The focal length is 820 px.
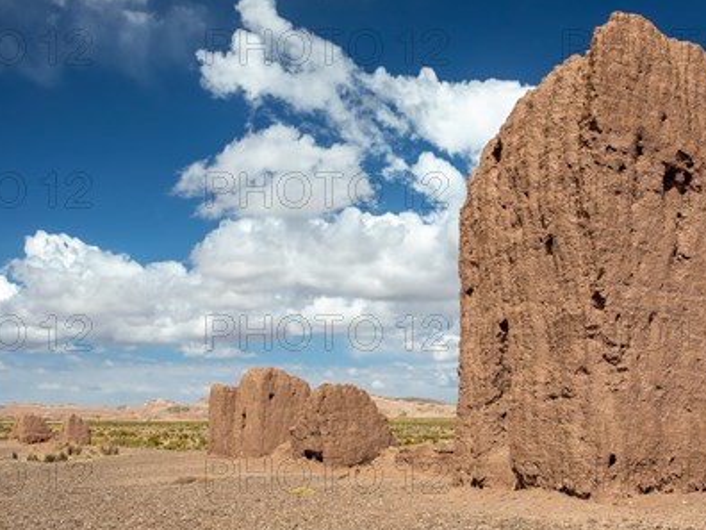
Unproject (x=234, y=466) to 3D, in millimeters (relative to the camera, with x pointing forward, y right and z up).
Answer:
(25897, -3693, -6294)

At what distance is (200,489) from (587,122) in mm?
12179

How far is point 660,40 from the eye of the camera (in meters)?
14.2

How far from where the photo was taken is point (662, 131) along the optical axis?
13.9 meters

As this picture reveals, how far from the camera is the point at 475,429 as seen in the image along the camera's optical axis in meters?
15.9

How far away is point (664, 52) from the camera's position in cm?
1420

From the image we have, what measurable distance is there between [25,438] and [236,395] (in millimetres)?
17082

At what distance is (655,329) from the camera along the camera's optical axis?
43.4ft

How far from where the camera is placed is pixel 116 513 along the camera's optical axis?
52.8 feet

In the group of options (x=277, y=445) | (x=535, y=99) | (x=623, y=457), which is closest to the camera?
(x=623, y=457)

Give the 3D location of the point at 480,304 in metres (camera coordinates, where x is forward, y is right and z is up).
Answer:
(16.13, 2.53, -0.77)

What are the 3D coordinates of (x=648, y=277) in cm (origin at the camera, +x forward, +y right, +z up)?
(1334, 487, -21)

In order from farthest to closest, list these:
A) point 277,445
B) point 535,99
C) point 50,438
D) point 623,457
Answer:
point 50,438, point 277,445, point 535,99, point 623,457

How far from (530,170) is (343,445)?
37.8 feet

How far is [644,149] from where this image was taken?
13685 mm

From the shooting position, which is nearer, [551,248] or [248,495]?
[551,248]

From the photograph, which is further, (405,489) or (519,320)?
(405,489)

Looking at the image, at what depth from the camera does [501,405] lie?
15672 mm

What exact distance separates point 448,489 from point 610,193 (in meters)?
7.17

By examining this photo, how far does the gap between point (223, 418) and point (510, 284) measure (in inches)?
630

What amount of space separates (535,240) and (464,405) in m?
3.87

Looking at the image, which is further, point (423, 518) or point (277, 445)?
point (277, 445)

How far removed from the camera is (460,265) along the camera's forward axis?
1701 centimetres
